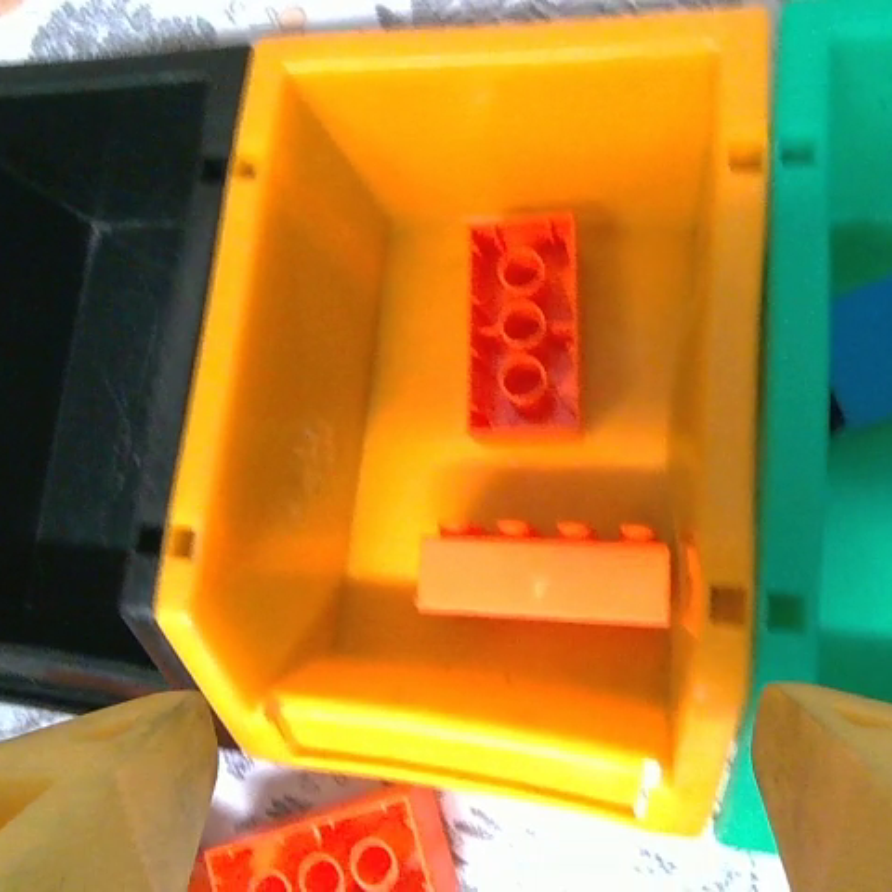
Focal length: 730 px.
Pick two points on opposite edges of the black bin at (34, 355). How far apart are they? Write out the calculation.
True span ≈ 18.0 cm
Opposite edges: (62, 64), (62, 708)
Apparent span = 708 - 64 = 644 px
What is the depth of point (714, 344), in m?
0.140
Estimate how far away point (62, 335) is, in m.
0.263
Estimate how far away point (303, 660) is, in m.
0.202
